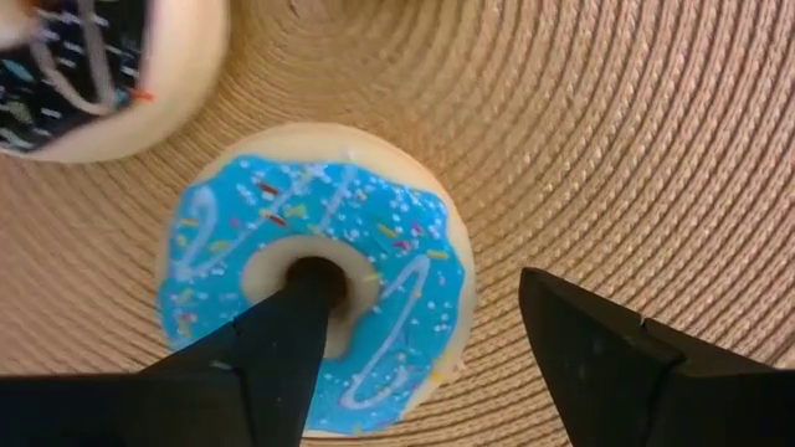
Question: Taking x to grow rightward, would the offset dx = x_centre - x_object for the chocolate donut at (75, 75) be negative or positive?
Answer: Positive

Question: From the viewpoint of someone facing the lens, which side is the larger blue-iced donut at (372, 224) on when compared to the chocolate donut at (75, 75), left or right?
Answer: Left

